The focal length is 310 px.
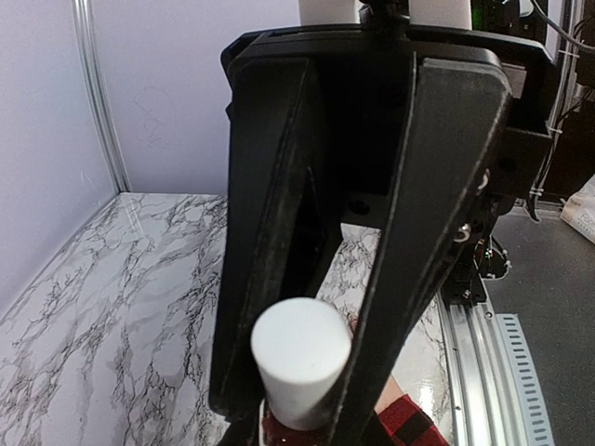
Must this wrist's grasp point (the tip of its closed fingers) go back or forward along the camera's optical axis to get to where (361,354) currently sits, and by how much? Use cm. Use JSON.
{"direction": "back", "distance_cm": 4.4}

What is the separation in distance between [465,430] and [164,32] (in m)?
0.818

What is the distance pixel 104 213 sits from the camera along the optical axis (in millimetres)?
630

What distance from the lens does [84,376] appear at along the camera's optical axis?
0.311 meters

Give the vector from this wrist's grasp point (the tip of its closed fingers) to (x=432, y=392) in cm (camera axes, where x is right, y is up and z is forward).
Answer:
(14.5, -13.1, 20.8)

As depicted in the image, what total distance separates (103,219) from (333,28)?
70.2 centimetres

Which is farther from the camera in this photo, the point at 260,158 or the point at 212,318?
the point at 212,318

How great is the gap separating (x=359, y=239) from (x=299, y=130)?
1.554ft

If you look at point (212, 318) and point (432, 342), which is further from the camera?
point (212, 318)

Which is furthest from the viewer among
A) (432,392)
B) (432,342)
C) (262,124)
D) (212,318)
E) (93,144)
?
(93,144)

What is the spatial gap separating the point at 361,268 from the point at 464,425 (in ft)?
0.887

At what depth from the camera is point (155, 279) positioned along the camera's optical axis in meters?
0.462

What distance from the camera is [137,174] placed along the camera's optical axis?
2.405 feet

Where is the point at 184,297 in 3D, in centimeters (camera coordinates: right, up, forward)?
(-17.4, -10.1, 43.1)

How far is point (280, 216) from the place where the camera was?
65mm

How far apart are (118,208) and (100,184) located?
0.346ft

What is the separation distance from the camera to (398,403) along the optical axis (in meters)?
0.253

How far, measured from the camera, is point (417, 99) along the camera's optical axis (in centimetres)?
5.6

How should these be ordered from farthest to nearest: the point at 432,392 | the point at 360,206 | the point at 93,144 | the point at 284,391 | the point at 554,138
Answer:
the point at 93,144 > the point at 554,138 > the point at 432,392 > the point at 360,206 > the point at 284,391

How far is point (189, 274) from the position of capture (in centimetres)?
47.1

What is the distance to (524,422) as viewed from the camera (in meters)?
0.251

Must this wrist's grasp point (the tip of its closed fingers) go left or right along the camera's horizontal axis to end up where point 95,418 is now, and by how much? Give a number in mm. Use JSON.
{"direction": "left", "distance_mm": 247}

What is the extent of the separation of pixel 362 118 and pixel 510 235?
1.959 ft

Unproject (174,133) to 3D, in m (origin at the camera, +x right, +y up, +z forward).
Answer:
(-0.294, 0.218, 0.654)

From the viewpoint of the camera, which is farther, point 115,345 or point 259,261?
point 115,345

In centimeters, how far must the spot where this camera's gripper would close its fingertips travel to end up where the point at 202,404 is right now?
27.6

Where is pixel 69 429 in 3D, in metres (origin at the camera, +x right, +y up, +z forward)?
(-0.279, -0.239, 0.249)
